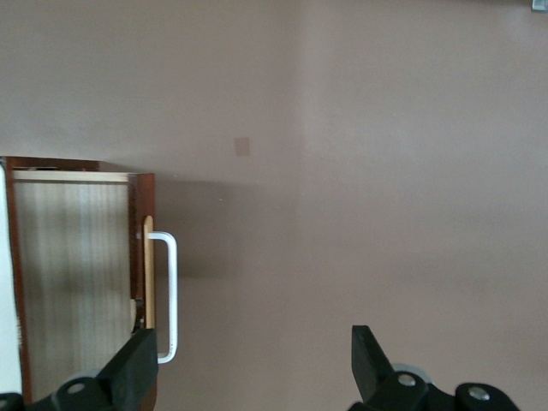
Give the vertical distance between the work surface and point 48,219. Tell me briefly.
Its height is 148 mm.
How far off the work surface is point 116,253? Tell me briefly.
Its height is 133 mm.
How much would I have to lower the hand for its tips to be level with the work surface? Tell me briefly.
The tips are 400 mm up.
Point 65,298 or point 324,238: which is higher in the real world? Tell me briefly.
Point 65,298 is higher.
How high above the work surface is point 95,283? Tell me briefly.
Its height is 137 mm.
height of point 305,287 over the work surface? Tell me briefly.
Its height is 0 mm.
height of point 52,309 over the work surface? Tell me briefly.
It's 149 mm up.
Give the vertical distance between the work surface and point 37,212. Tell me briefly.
It's 156 mm up.
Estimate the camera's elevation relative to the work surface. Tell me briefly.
It's 555 mm up.
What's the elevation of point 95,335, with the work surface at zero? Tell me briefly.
It's 139 mm up.
